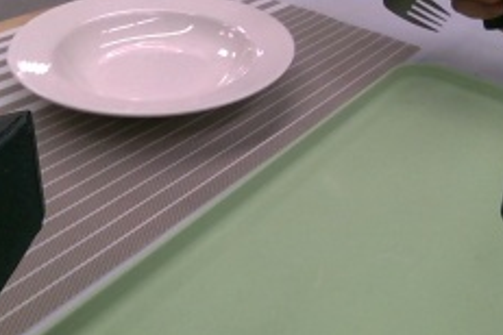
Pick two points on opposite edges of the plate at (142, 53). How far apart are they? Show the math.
Real span ≈ 20.5 cm
Edges: (7, 54), (292, 54)
Span in the image = 292 - 7 = 285 px
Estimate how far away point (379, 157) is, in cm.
30.3
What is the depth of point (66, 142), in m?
0.310
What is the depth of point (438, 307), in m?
0.213
